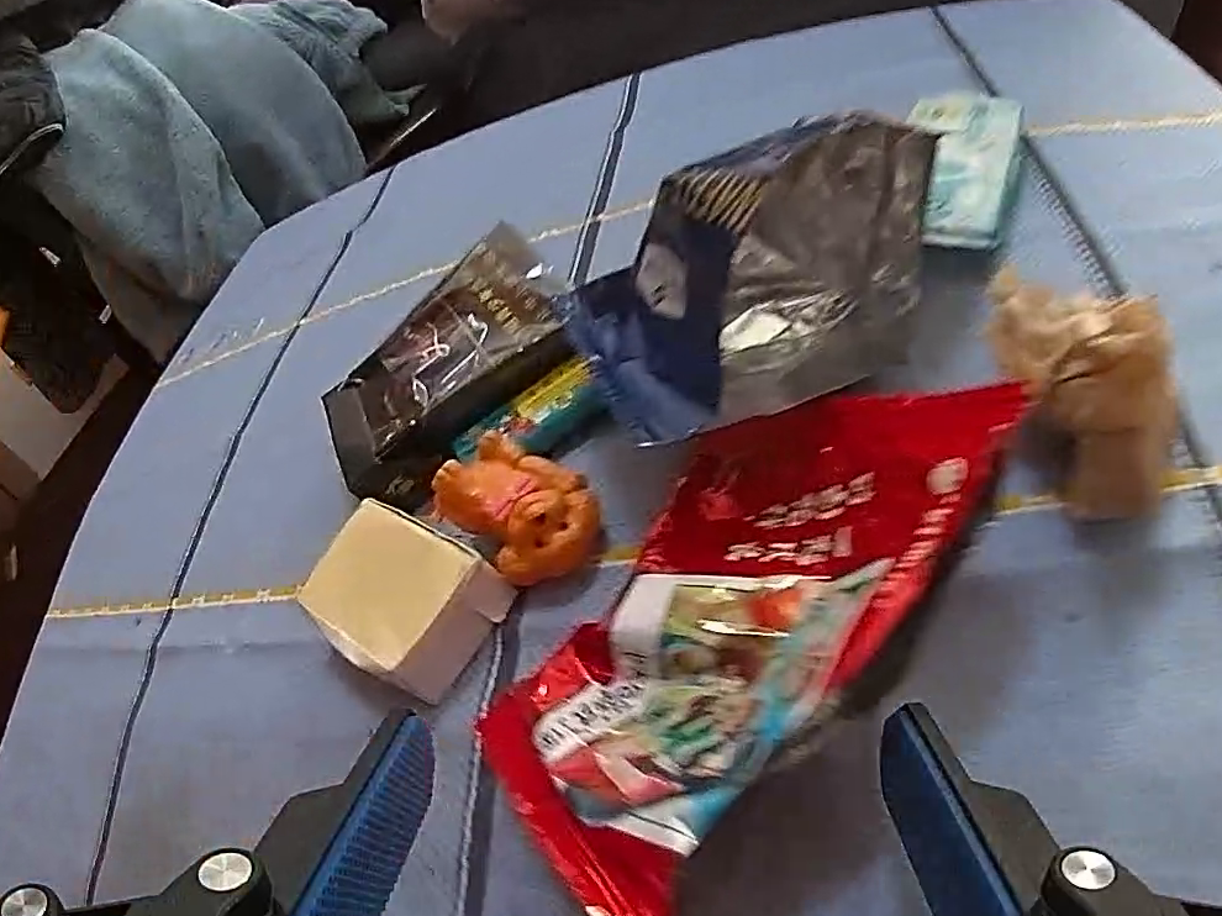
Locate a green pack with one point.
(968, 172)
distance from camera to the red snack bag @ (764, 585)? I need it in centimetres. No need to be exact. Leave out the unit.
14
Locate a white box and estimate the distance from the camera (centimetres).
(406, 598), 17 cm
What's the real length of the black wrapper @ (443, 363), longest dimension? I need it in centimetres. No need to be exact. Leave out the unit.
8
